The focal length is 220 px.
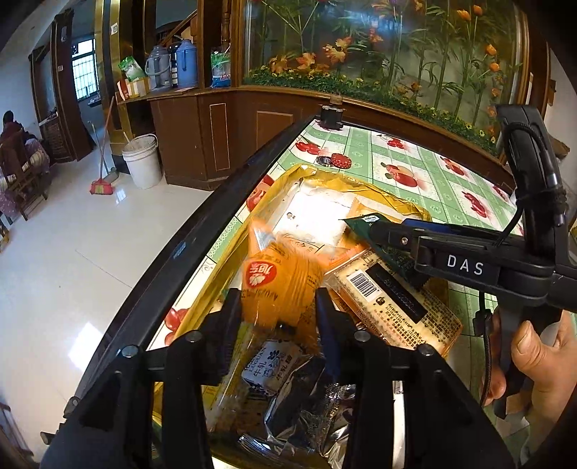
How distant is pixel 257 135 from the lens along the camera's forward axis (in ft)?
4.291

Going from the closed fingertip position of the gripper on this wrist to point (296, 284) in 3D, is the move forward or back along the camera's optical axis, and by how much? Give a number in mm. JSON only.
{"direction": "back", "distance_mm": 24}

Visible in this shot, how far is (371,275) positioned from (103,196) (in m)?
2.153

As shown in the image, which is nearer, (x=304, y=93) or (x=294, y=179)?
(x=294, y=179)

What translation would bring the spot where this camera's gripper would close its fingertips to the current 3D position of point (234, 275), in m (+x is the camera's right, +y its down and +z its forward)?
(-0.034, -0.004, 0.045)

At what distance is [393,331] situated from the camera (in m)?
0.122

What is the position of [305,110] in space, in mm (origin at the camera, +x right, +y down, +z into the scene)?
(159, -711, 1112)

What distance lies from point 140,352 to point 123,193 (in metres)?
1.975

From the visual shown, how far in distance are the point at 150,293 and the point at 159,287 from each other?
0.035 ft

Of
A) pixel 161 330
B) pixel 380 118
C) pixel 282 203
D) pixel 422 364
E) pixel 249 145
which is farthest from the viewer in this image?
pixel 249 145

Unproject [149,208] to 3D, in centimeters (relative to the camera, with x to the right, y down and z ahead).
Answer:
(-91.9, -20.3, 140.9)

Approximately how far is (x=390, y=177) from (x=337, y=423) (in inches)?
15.23

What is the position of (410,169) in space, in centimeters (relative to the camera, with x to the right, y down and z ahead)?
(28.7, -14.4, 40.1)

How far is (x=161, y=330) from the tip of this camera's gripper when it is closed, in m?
0.104

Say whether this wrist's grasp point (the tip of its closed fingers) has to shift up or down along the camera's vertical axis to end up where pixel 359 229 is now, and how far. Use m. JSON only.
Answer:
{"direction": "up", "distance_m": 0.040}

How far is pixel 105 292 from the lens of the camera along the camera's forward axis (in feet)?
3.026

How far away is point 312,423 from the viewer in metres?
0.085

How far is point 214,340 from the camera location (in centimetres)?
7.8

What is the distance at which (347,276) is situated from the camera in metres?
0.160

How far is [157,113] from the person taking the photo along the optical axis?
3.892ft

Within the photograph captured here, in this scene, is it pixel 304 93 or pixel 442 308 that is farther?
pixel 304 93

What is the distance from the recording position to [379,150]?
45.1 centimetres

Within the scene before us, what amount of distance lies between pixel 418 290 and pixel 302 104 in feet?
4.037

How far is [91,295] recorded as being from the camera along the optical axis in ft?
2.930

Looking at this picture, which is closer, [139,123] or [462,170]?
[462,170]

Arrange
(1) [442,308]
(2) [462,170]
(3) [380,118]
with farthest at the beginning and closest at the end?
1. (3) [380,118]
2. (2) [462,170]
3. (1) [442,308]

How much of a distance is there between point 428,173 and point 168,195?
161.1 centimetres
